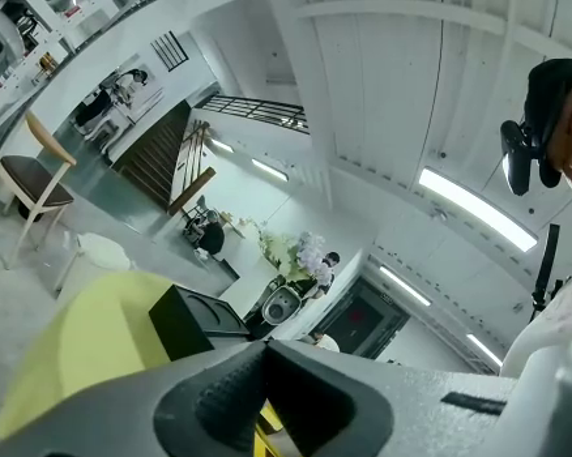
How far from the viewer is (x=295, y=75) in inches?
78.96

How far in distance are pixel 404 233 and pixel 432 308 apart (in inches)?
89.95

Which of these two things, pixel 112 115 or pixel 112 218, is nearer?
pixel 112 218

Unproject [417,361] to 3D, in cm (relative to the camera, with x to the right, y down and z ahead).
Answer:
(340.0, 321.6, 392.2)

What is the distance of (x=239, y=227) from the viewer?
173.79 inches

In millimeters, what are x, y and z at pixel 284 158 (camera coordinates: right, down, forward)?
(-28, -1638, 4533)

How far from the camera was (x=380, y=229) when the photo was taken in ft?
12.320

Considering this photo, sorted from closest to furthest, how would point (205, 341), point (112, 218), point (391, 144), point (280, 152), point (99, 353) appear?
point (99, 353)
point (205, 341)
point (112, 218)
point (391, 144)
point (280, 152)

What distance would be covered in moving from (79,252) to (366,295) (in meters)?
6.031

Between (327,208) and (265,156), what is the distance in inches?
84.61

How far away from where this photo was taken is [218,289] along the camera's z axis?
115.58 inches

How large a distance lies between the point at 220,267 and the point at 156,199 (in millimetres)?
1959

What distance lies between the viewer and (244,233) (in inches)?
170.90

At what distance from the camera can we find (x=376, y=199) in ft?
10.477

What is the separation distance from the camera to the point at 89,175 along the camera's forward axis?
2037mm

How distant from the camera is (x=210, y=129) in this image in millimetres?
5369

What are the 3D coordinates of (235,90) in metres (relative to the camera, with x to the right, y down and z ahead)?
(-1.564, -4.672, 5.832)

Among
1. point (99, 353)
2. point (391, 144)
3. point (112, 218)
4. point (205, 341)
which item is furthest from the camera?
point (391, 144)

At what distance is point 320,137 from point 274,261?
260.7cm

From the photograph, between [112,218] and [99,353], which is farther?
[112,218]

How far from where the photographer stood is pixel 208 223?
3476mm

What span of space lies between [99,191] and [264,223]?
317.7 cm
